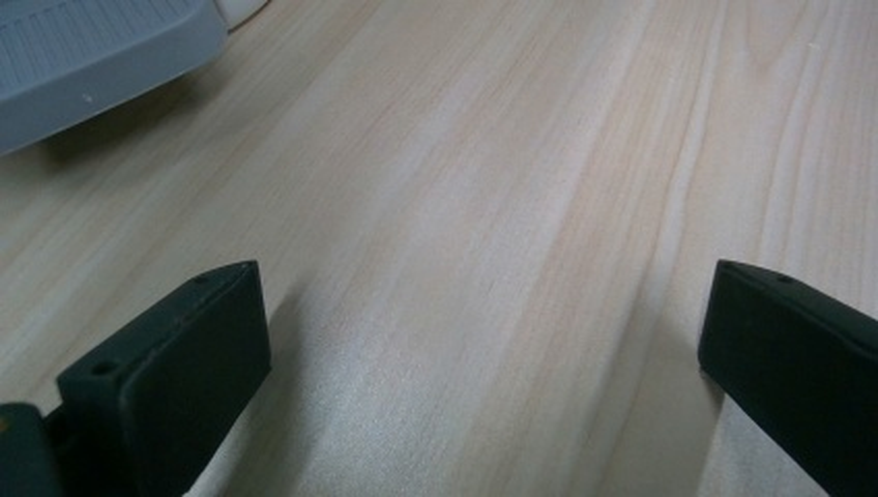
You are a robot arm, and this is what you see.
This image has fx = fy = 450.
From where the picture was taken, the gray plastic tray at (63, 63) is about 0.092 m away.
